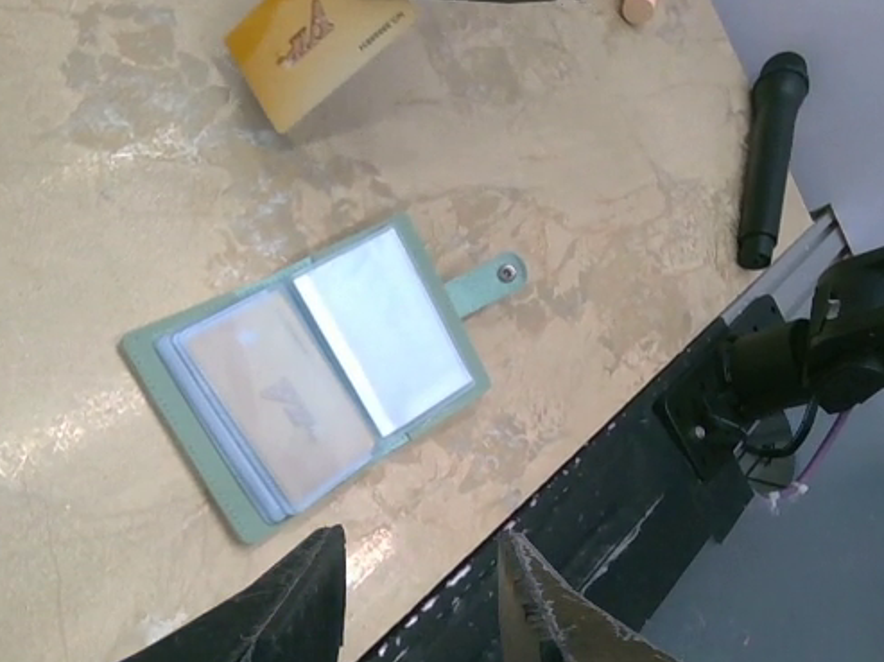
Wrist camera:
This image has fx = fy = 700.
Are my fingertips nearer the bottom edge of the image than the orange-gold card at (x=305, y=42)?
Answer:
Yes.
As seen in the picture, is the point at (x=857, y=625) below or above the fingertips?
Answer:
In the picture, the point at (x=857, y=625) is below the fingertips.
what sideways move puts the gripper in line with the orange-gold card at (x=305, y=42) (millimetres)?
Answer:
Close to 59 mm left.
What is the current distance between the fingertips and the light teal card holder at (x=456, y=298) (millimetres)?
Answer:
My estimate: 257 mm.
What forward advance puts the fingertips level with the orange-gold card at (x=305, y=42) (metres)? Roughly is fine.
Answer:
0.26 m more.
